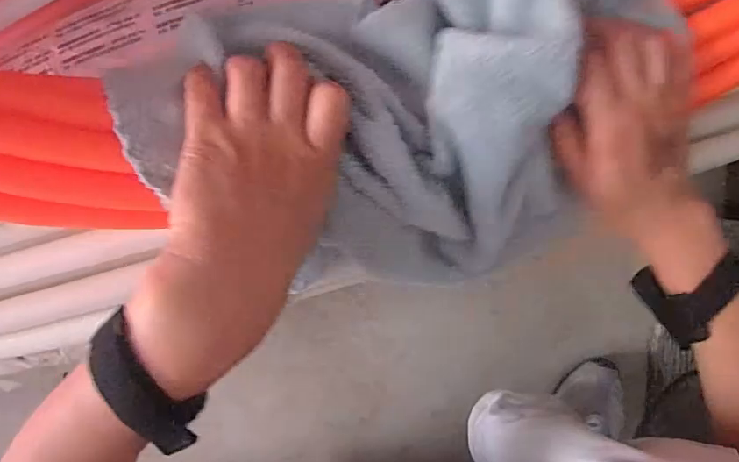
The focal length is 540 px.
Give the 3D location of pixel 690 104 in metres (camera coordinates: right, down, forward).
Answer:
(0.199, -0.077, 0.288)

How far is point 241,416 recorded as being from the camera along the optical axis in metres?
0.535

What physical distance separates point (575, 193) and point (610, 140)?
0.045 metres

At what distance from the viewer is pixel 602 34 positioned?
261mm

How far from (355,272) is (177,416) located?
15.4 centimetres

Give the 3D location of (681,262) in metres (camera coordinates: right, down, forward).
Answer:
(0.190, 0.022, 0.292)

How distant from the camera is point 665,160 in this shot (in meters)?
0.280

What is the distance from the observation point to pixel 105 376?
8.15 inches

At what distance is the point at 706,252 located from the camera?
0.285 metres

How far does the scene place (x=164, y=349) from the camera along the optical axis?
0.210 m

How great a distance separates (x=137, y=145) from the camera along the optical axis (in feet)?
0.836

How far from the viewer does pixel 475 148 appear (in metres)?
0.265

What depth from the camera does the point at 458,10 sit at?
0.882 ft

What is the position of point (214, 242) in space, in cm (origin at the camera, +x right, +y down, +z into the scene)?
(-6.5, 0.5, 22.1)

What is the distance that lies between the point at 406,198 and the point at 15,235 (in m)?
0.276
